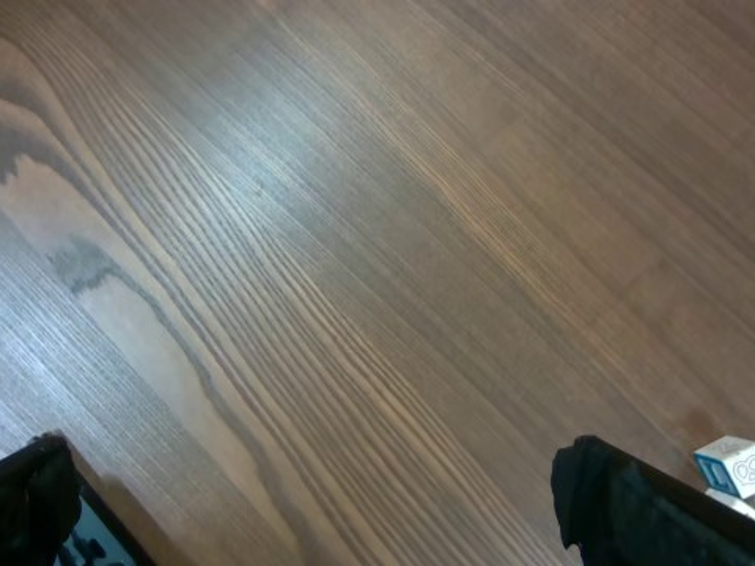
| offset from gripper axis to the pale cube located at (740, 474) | Right by 294 millimetres / down by 204 millimetres. |
